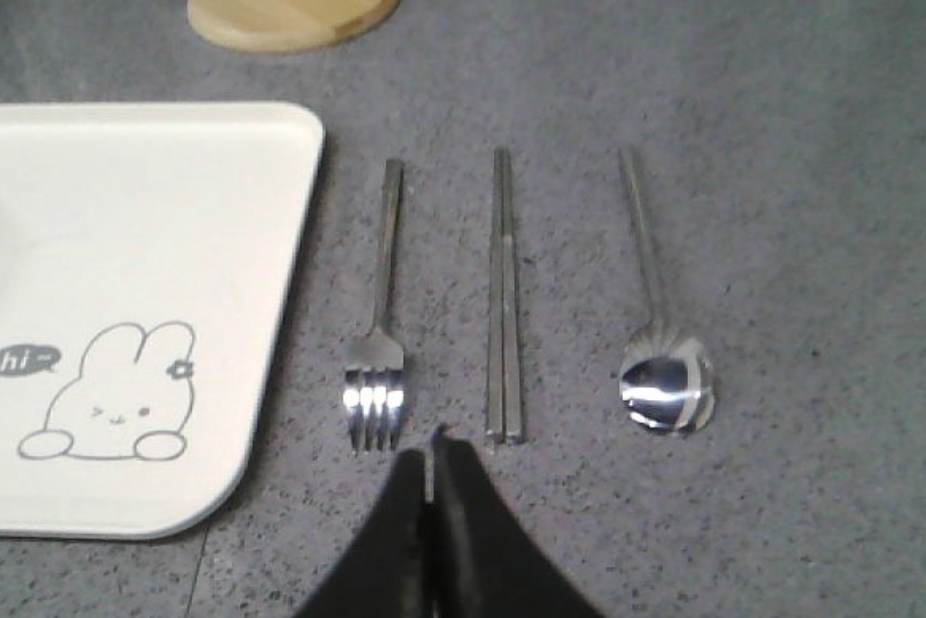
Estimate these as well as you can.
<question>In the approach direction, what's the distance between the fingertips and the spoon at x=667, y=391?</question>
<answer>182 millimetres</answer>
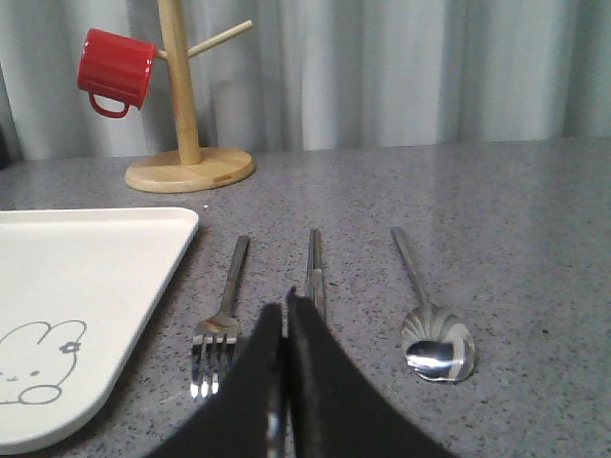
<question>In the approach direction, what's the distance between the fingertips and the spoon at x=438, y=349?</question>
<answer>118 millimetres</answer>
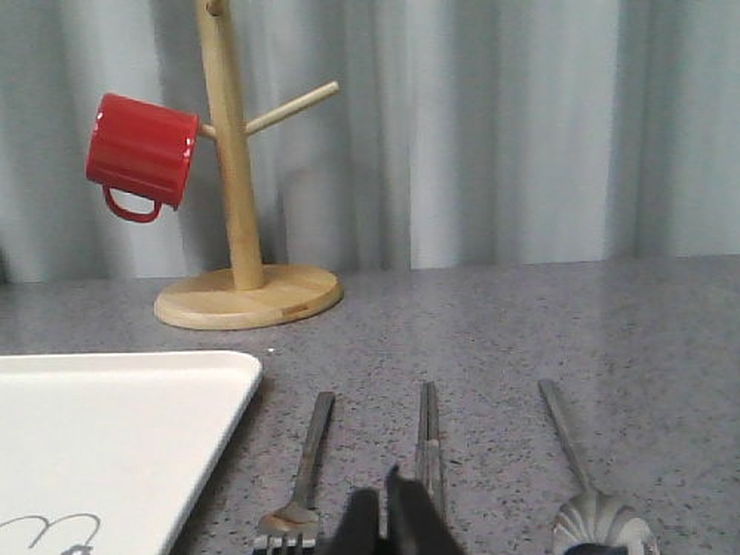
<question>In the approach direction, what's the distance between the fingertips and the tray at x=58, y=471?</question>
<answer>207 millimetres</answer>
